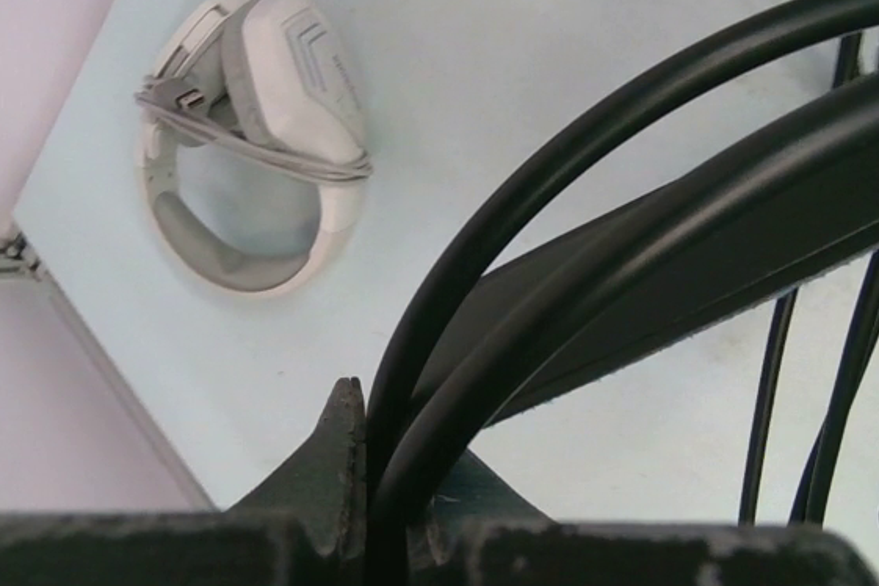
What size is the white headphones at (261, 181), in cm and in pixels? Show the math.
Actual size ≈ 18.9 cm
Edge pixels: (207, 2), (294, 287)
Size in pixels = √((294 − 207)² + (287 − 2)²) = 298 px
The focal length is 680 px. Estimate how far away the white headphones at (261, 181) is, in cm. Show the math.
Depth = focal length × actual size / size in pixels = 680 × 18.9 / 298 = 43.1 cm
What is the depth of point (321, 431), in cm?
10.8
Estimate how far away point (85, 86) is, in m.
0.607
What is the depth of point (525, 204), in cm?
9.6
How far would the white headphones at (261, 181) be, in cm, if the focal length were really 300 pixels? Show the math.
Depth = focal length × actual size / size in pixels = 300 × 18.9 / 298 = 19.0 cm
